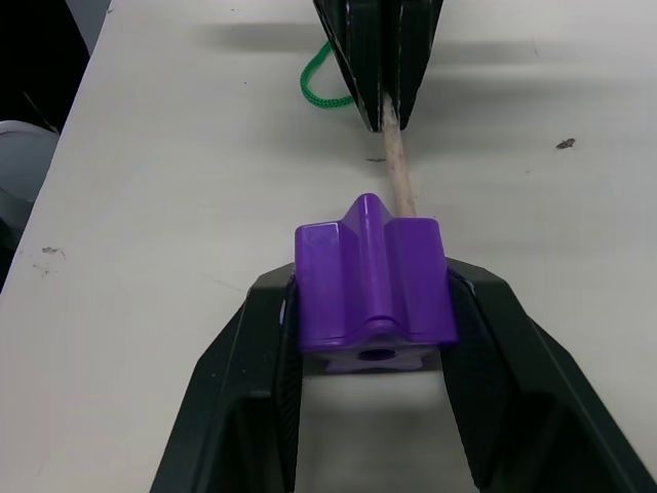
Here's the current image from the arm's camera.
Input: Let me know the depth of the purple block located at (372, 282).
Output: 7.0 cm
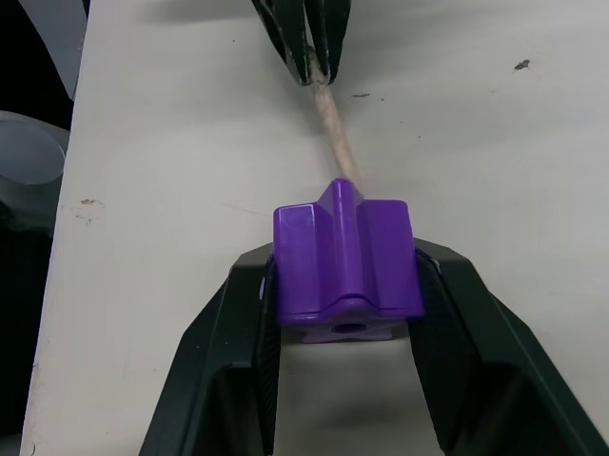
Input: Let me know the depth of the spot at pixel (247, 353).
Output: 6.0 cm
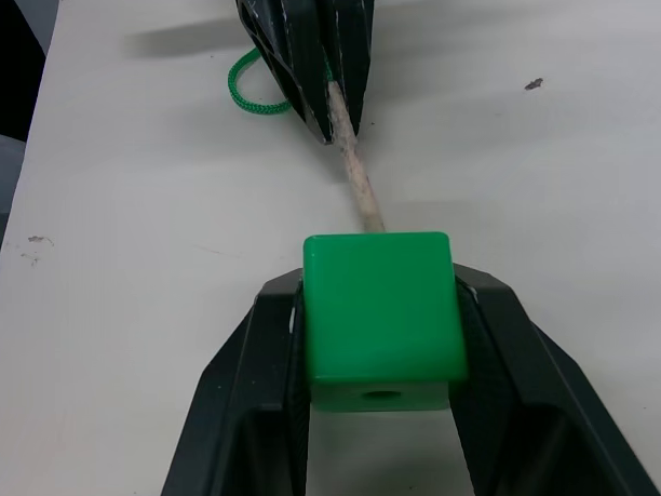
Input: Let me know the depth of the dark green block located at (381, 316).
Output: 7.3 cm
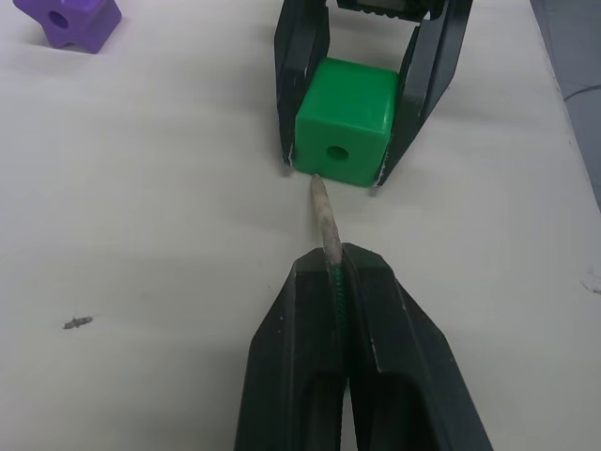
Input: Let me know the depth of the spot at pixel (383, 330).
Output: 6.2 cm
